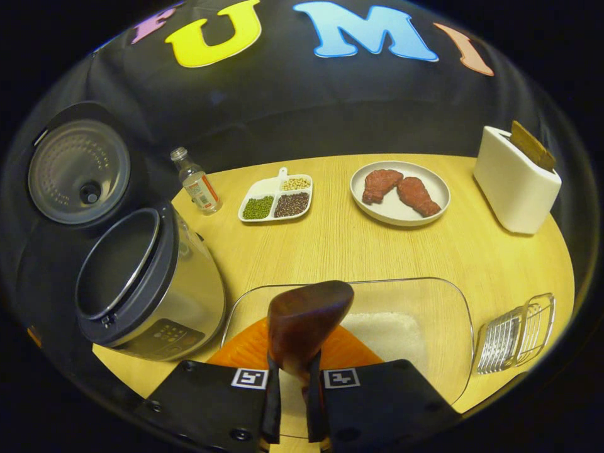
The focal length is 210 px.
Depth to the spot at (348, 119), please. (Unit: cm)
47.0 centimeters.
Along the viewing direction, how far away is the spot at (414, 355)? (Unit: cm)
16.3 centimeters.
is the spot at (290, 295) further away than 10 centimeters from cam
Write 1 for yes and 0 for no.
0
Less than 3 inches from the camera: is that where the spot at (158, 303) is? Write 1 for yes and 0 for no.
0
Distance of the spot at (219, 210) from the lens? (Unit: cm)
47.0 centimeters.
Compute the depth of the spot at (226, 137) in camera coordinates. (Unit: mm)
553 millimeters.
